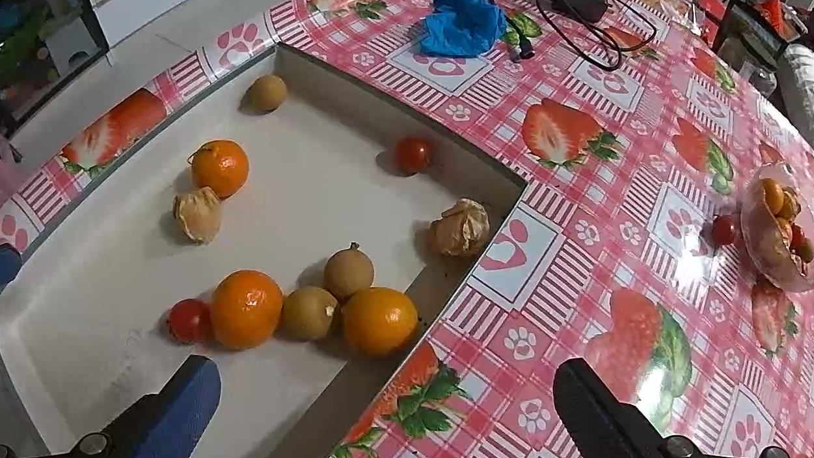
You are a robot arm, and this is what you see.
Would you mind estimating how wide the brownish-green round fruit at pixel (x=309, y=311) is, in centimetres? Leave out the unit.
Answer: 2.4
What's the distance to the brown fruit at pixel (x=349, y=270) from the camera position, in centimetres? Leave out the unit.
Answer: 19.2
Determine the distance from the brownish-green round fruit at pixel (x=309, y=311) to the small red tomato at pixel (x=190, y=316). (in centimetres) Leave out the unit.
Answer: 6.1
